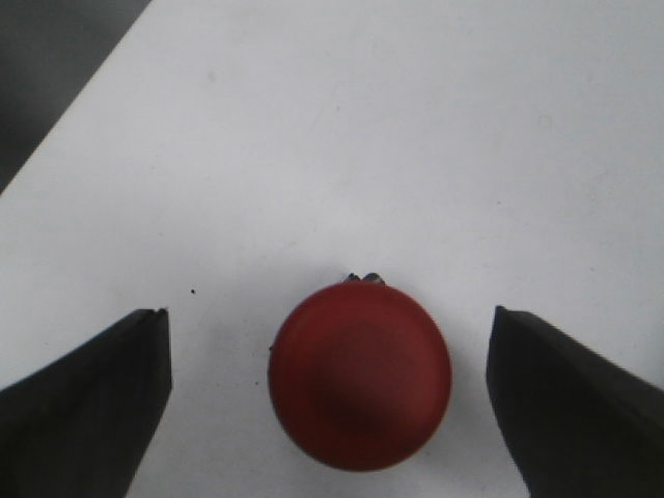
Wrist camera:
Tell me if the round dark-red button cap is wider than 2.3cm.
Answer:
Yes.
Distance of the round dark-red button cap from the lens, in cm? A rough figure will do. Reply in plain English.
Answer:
Close to 11cm.
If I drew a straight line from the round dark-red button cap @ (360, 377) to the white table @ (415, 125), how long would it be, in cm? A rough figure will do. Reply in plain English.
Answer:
About 11cm.
